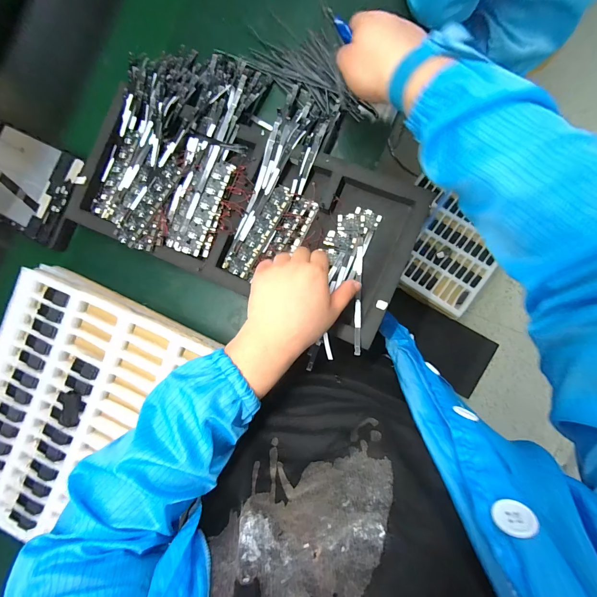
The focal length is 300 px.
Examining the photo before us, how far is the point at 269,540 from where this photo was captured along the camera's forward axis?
8.64 inches

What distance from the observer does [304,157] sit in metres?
0.402

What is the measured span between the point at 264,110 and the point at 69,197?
1.092 ft

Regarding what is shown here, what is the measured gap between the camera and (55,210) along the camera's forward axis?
47.5 centimetres

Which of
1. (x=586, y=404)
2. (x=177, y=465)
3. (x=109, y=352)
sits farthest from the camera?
(x=109, y=352)

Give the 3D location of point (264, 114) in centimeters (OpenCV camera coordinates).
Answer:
(-5.0, -27.4, 44.3)

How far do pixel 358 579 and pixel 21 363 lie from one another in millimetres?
496

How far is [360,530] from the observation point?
203 mm

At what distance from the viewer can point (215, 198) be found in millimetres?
422

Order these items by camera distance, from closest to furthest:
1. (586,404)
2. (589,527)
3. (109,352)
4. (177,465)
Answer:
(589,527)
(586,404)
(177,465)
(109,352)

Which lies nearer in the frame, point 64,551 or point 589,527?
point 589,527

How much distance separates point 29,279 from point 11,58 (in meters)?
0.489

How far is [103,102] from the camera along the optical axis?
49.0 centimetres

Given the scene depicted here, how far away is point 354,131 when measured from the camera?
43.0 centimetres

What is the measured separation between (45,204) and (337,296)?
19.49 inches

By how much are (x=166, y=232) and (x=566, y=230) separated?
441 mm

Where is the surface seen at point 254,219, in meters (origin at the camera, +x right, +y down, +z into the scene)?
(-0.064, -0.114, 0.426)

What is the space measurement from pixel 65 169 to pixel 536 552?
26.44 inches

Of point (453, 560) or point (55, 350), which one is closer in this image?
point (453, 560)

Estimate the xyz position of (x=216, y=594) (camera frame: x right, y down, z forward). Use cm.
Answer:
(-5.4, 19.5, 19.5)

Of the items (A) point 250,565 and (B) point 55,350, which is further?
(B) point 55,350

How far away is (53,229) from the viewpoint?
1.564 ft

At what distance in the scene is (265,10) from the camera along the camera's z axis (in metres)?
0.480
